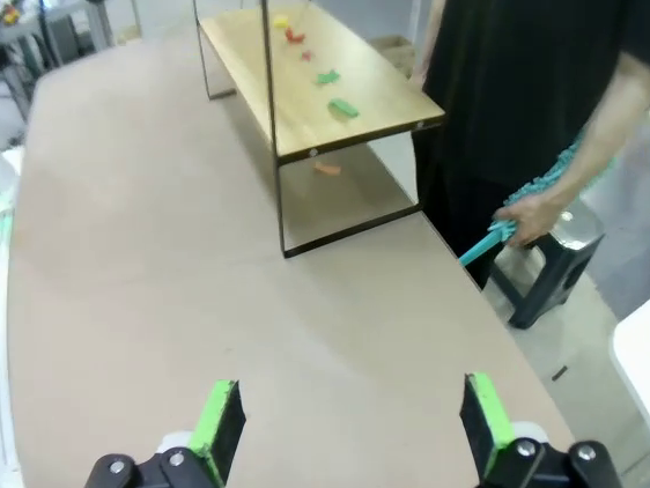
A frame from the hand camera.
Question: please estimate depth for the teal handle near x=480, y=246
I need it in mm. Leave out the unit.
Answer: 756

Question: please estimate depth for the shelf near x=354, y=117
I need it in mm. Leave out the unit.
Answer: 438

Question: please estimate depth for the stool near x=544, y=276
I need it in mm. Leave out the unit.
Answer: 1206

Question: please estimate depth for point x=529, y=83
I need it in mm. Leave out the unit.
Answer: 548

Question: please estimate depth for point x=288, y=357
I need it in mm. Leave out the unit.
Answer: 442

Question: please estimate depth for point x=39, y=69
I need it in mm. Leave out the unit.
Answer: 2044

